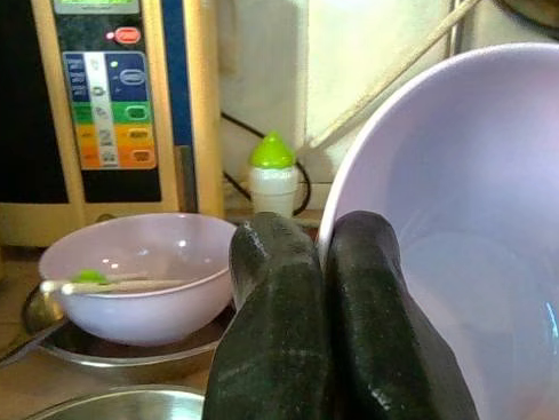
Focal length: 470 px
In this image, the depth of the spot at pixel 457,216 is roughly 15.6 cm.
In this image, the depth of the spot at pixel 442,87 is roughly 11.6 cm.
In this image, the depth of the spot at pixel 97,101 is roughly 38.6 cm.
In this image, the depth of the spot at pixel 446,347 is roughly 6.4 cm.
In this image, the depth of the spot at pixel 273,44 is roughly 53.0 cm.
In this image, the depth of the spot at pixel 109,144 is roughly 39.8 cm.
